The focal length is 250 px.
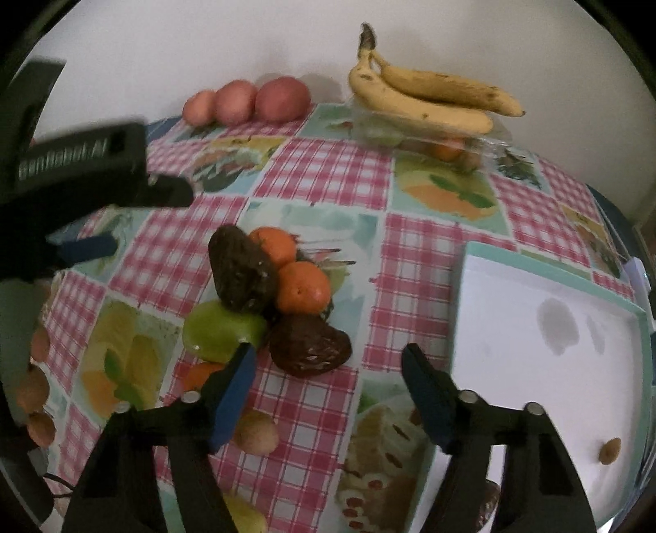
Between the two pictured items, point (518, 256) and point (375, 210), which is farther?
point (375, 210)

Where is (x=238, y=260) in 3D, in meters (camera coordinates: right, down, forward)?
(-0.045, -0.011, 0.123)

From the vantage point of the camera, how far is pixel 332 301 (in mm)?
166

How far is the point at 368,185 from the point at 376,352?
144mm

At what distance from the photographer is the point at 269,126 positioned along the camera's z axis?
30.3 centimetres

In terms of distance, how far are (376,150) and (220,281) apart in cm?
22.3

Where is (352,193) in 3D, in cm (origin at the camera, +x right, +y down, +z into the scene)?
(2.2, -7.6, 20.7)

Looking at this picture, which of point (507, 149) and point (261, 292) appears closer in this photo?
point (261, 292)

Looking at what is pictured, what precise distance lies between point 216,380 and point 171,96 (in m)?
0.583

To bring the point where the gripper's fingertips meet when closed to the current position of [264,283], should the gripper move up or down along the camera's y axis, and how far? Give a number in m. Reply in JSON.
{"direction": "up", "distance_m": 0.036}

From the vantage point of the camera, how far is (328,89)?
318mm

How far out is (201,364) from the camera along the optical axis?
12.3 cm

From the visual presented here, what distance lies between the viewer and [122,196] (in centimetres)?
6.9

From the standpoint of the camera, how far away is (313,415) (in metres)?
0.131

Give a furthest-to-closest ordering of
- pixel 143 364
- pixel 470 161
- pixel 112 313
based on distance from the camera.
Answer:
pixel 470 161 > pixel 112 313 > pixel 143 364

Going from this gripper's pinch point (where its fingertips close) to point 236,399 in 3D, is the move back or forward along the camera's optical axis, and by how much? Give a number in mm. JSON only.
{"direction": "back", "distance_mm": 47}

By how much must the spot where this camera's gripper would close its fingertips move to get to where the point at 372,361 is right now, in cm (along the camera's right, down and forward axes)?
(2.6, 1.1, 1.6)

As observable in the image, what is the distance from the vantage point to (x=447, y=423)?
64mm

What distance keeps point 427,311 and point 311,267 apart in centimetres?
8.3

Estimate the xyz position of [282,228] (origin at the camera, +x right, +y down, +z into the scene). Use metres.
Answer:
(-0.036, -0.043, 0.196)

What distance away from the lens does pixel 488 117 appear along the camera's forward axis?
0.633 ft

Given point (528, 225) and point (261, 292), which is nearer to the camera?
point (261, 292)

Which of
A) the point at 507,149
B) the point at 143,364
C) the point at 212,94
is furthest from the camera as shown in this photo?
the point at 212,94

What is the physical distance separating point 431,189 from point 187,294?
22.9 centimetres

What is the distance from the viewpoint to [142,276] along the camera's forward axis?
0.604ft

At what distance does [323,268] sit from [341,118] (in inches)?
10.02

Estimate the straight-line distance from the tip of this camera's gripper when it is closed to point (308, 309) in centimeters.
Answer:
2.7
